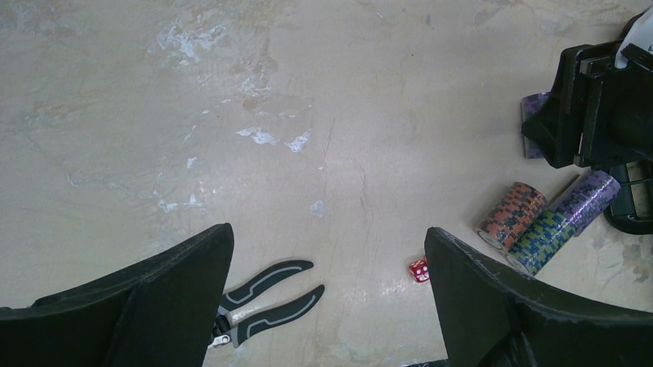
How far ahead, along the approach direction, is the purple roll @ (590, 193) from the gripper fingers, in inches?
5.8in

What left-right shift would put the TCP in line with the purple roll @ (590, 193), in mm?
263mm to the right

